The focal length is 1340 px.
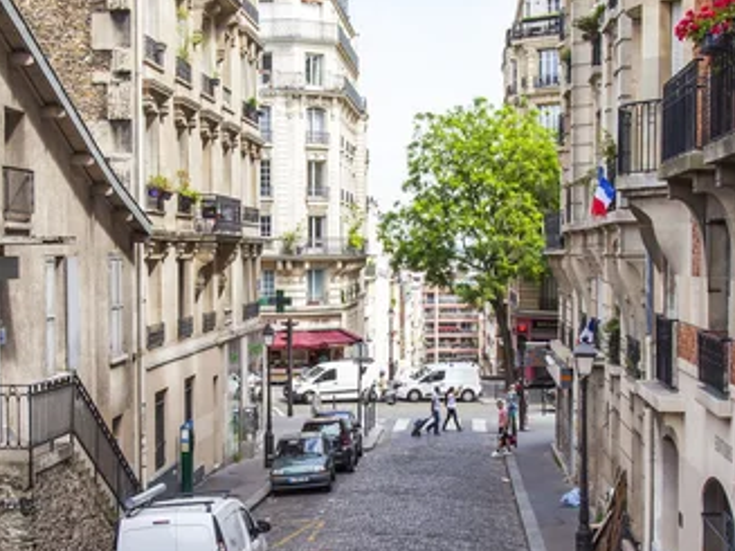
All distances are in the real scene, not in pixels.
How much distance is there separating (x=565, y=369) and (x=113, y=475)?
17.8m

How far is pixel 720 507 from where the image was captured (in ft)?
54.9

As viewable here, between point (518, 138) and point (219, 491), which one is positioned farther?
point (518, 138)

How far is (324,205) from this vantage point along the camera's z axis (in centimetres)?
7298

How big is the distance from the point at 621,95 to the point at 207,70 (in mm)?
16958

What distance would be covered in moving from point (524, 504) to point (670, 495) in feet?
39.7

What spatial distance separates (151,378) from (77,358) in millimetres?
7920

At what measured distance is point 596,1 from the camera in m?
31.2

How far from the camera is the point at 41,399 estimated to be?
63.2ft

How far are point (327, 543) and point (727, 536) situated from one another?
12.2 m

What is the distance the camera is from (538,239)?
63.0 m

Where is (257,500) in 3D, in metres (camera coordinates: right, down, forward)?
(-2.78, 5.66, 33.69)

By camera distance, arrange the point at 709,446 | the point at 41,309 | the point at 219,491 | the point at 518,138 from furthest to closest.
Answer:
the point at 518,138, the point at 219,491, the point at 41,309, the point at 709,446

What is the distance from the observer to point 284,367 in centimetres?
6925

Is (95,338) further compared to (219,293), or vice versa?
(219,293)

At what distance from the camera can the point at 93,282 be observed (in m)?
25.0

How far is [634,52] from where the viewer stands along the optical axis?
72.7 ft

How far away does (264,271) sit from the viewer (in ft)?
232

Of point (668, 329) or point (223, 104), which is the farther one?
point (223, 104)

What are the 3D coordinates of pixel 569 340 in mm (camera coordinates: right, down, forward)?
(5994, 1934, 39856)

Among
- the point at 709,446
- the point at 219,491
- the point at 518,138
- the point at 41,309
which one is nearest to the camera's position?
the point at 709,446

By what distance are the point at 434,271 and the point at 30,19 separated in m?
38.0

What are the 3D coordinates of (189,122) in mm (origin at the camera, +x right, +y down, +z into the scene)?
(-4611, -3967, 34842)
